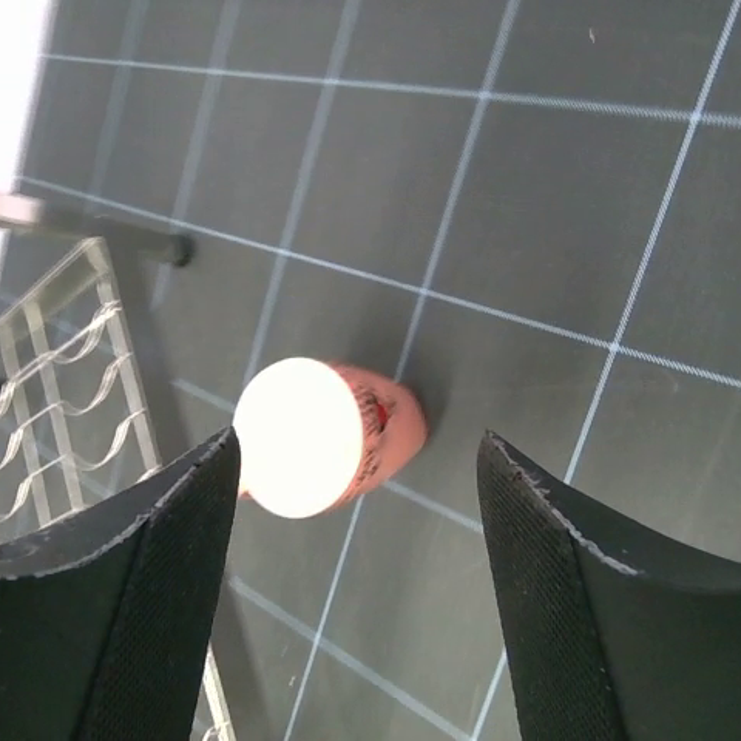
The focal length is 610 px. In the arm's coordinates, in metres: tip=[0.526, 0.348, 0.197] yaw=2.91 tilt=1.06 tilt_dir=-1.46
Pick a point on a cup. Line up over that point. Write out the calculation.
Cup: at (326, 431)
Going straight down, the gripper lands at: (543, 435)
Offset right in the image ≈ -0.070 m
Offset up in the image ≈ 0.002 m
Image right, in the arm's axes = (cos(yaw), sin(yaw)) = (cos(2.91), sin(2.91)) = (-0.973, 0.230)
Image up, in the arm's axes = (-sin(yaw), cos(yaw)) = (-0.230, -0.973)
Move = offset right × image right + offset up × image up = -0.070 × (-0.973, 0.230) + 0.002 × (-0.230, -0.973) = (0.068, -0.018) m
Goal = tip + move = (0.526, 0.348) + (0.068, -0.018) = (0.594, 0.330) m
Length of the move = √(0.068² + (-0.018)²) = 0.070 m
Lined up before the move (within 0.02 m)? 0.070 ≥ 0.02, so no
